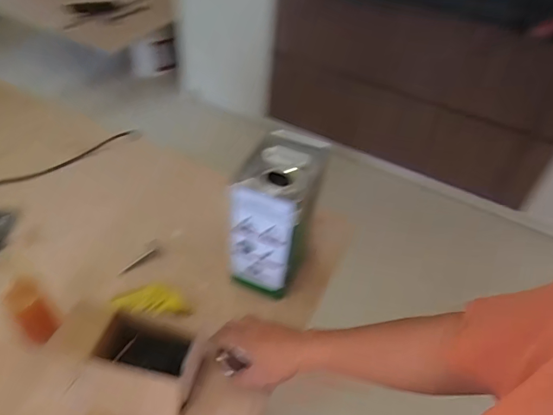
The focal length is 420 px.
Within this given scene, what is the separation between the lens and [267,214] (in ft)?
1.905

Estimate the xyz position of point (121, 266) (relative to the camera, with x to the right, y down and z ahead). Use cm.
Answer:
(-26.9, 10.3, 72.1)

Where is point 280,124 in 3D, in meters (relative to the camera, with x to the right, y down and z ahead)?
(0.023, -0.438, 2.188)

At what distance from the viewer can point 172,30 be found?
2.602m

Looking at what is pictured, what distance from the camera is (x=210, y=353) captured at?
0.606 metres

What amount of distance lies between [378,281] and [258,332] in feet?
3.921

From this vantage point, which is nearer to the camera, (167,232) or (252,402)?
(252,402)

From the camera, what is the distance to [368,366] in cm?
49.1

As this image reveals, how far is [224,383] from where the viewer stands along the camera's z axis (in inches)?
23.27

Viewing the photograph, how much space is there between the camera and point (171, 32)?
2.589 m

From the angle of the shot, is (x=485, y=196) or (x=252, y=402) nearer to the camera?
(x=252, y=402)

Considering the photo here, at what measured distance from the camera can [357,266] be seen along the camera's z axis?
1639 mm

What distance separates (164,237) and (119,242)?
7.7cm

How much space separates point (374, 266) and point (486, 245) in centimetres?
50.2

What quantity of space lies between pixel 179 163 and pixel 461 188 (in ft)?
5.803

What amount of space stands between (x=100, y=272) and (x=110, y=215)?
0.347 ft

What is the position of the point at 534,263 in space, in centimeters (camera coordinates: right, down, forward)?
(102.7, 22.2, 166.0)

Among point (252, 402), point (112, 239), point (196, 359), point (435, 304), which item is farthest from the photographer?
point (435, 304)

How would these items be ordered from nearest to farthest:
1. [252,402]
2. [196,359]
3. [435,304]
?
[252,402] < [196,359] < [435,304]

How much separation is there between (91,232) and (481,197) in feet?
6.634

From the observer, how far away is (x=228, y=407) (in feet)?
1.800

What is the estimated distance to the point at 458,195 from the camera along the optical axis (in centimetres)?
214.9

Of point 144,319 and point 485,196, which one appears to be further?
point 485,196
